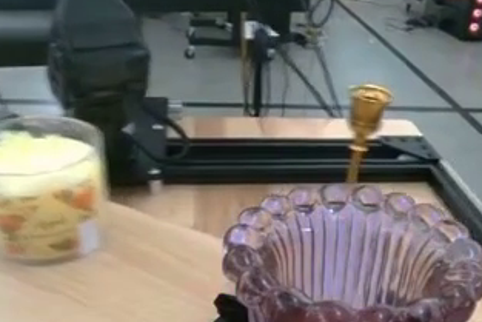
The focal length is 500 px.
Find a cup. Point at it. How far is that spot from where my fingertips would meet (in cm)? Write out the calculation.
Where the fingertips would meet: pixel (333, 314), depth ≈ 10.9 cm
Cup: pixel (31, 164), depth ≈ 19.0 cm
Forward = object depth - fingertip depth = 19.0 - 10.9 = 8.1 cm
Right of the fingertips ≈ -10.8 cm
Down from the fingertips ≈ -4.3 cm
Straight-line distance = √(forward² + right² + down²) = √(8.1² + (-10.8)² + (-4.3)²) = 14.2 cm
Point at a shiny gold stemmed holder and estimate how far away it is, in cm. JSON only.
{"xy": [370, 96], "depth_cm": 36.0}
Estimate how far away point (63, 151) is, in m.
0.201
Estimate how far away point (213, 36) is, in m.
3.536
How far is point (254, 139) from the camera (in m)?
0.603
